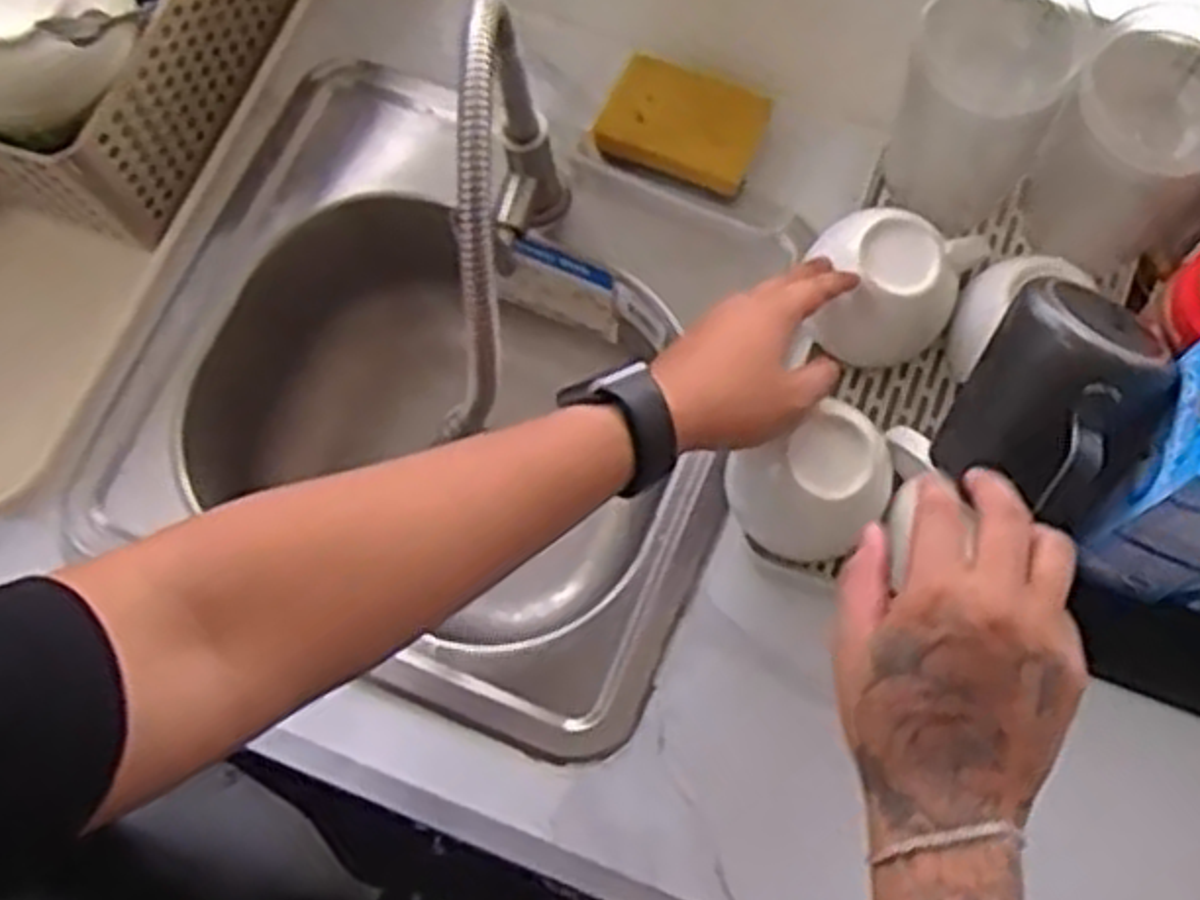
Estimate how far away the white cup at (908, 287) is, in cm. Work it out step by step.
Opposite edges: (805, 254), (987, 254)
True span ≈ 10.8 cm
Span in the image = 987 - 805 = 182 px
Focal length ≈ 1250 px
Distance from the camera = focal length · true span / span in the image = 1250 · 10.8 / 182 = 74.2 cm
